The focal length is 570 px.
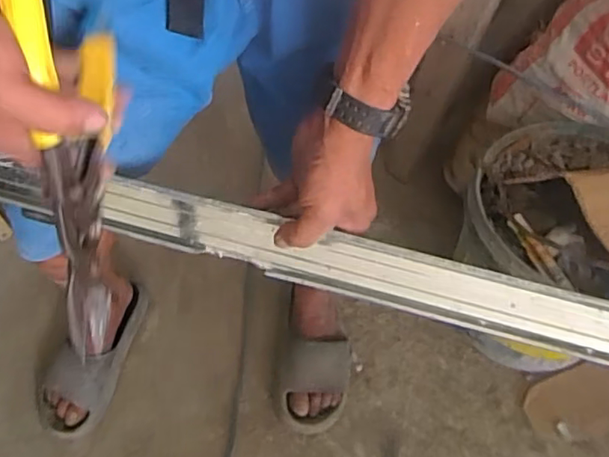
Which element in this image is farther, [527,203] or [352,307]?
[352,307]

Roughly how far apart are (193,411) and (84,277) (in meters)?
0.667

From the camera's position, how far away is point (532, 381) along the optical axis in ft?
3.318

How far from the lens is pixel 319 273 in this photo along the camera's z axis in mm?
502

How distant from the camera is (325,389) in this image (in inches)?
38.02

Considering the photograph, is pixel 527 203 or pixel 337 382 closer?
pixel 527 203

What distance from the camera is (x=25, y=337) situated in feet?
3.391

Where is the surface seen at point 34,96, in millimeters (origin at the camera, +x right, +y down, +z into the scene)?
(-147, -72, 292)

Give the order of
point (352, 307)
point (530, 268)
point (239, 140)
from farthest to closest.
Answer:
point (239, 140) → point (352, 307) → point (530, 268)

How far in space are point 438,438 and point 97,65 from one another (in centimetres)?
81.3

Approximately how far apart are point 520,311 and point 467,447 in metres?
0.545

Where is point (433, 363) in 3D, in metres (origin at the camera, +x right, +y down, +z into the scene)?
(0.219, 0.229, 1.029)

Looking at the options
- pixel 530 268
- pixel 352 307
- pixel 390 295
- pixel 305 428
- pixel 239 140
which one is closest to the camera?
pixel 390 295

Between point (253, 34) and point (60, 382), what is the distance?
28.52 inches

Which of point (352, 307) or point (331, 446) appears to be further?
point (352, 307)

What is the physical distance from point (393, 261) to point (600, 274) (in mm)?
454

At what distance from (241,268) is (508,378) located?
1.648 feet

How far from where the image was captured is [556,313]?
49.2 cm

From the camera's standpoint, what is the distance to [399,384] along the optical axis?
1013 millimetres

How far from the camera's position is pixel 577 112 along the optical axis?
34.74 inches

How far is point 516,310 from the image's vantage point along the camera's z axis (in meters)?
0.496

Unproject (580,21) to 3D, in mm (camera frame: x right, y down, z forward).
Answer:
(406, -309, 844)

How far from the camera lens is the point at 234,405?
0.981m
